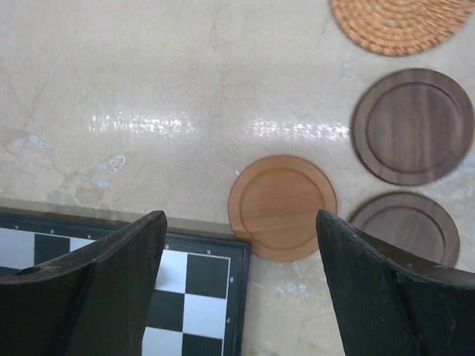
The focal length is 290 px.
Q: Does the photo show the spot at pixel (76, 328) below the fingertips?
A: Yep.
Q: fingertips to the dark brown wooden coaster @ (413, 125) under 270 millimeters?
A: Yep.
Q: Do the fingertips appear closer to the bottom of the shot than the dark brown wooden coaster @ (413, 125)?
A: Yep.
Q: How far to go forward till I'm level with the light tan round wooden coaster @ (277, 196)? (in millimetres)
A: Roughly 65 millimeters.
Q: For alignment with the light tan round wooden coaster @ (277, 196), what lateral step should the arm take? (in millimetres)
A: Right 30 millimeters.
